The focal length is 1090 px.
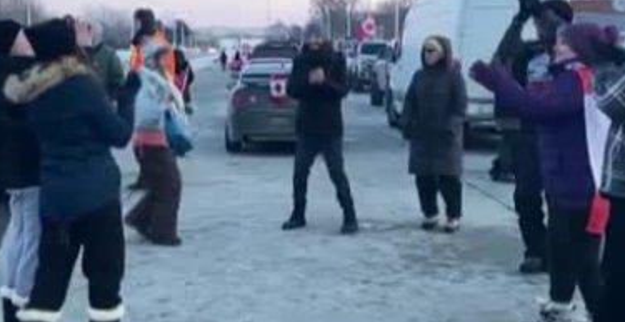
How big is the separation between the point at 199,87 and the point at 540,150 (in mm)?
38809

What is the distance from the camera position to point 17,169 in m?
5.93

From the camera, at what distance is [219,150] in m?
17.9

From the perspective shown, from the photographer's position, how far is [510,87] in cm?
552

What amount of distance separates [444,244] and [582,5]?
10.8 meters

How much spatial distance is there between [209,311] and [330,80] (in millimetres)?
3467

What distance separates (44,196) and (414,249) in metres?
4.19

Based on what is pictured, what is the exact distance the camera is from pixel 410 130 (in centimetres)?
997

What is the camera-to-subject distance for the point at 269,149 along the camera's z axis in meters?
18.0

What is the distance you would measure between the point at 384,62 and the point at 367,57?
31.6 feet

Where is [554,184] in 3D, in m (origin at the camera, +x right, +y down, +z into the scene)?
(1.33, 0.13, 6.01)

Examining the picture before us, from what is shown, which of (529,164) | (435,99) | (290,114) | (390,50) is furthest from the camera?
(390,50)

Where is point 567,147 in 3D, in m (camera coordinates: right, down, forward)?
(1.39, -0.07, 5.94)

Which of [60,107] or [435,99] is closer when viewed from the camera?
[60,107]

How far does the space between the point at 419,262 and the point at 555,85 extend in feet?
9.89

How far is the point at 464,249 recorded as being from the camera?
29.6ft

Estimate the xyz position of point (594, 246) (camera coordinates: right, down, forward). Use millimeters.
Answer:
(1561, 471, 6055)

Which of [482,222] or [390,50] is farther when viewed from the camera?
[390,50]

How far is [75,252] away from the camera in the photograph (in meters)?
5.65

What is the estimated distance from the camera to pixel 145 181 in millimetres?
9311

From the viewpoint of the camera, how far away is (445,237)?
959 cm

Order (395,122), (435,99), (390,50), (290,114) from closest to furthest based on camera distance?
(435,99)
(290,114)
(395,122)
(390,50)

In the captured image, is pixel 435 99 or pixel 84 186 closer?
pixel 84 186
